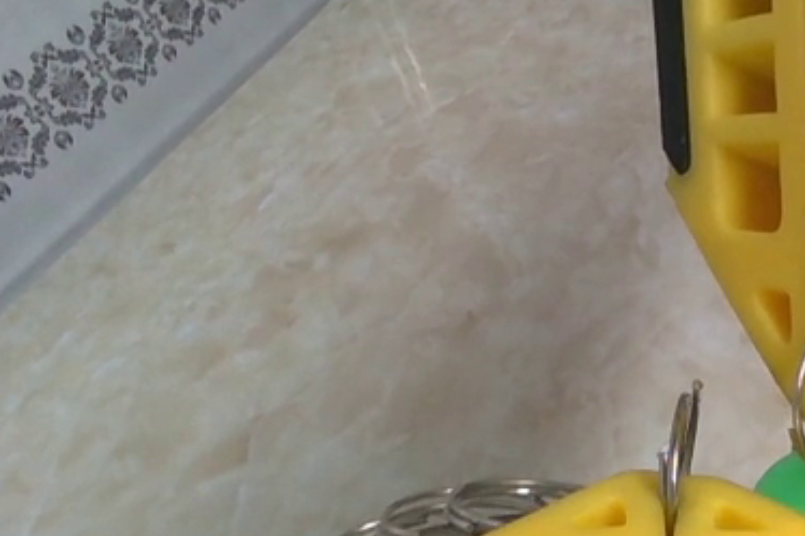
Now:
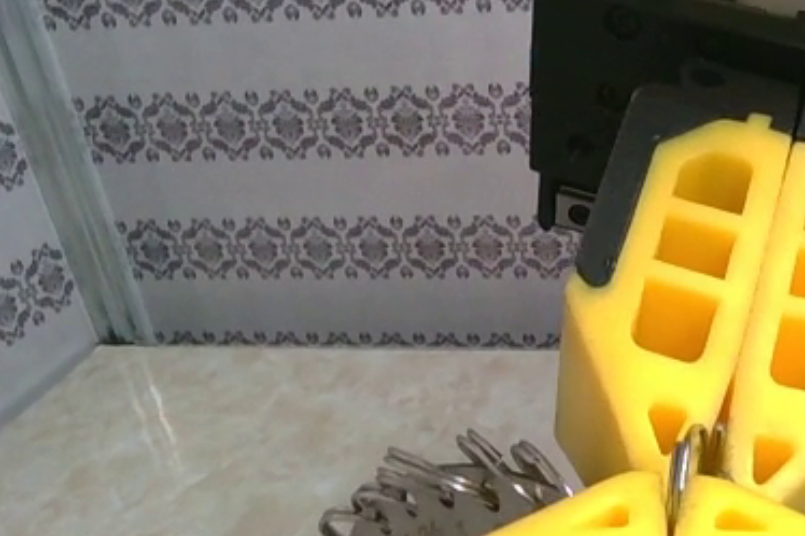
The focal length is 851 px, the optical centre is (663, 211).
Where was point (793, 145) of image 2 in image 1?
moved
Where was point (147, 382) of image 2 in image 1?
[392, 15]
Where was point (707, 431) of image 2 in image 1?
moved
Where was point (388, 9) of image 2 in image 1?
out of view
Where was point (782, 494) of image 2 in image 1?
moved
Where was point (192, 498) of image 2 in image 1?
[443, 119]
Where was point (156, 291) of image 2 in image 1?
out of view
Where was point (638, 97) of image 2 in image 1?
moved
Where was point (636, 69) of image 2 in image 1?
moved
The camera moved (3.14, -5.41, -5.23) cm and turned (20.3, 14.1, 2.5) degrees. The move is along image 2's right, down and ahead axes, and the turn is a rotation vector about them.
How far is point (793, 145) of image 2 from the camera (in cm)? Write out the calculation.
Match in image 1: it moved, so can't triangulate
Estimated depth ≈ 13.3 cm
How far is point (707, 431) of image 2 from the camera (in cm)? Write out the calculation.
Match in image 1: it moved, so can't triangulate
Estimated depth ≈ 10.5 cm
